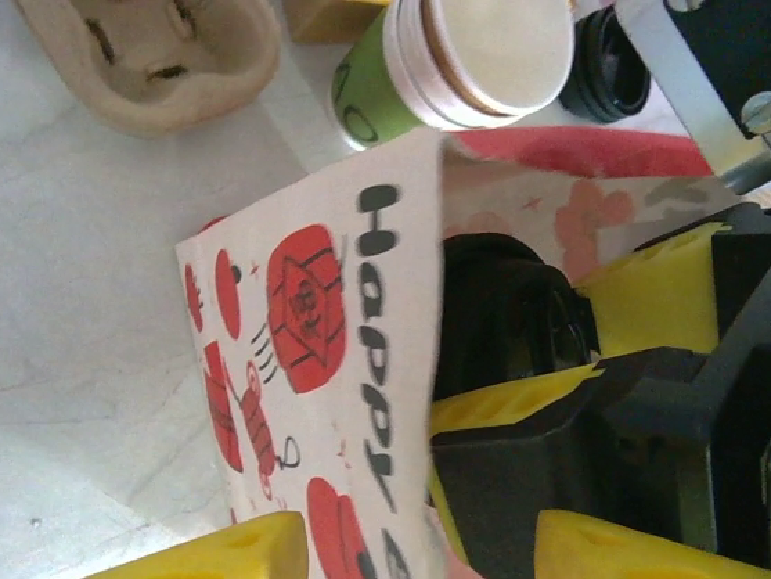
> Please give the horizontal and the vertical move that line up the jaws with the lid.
Right 2.8 cm, then up 0.5 cm.
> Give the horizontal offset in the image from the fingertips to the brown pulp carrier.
Left 13.8 cm.
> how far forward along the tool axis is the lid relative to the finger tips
7.5 cm.
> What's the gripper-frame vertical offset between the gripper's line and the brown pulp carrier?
Up 7.9 cm.
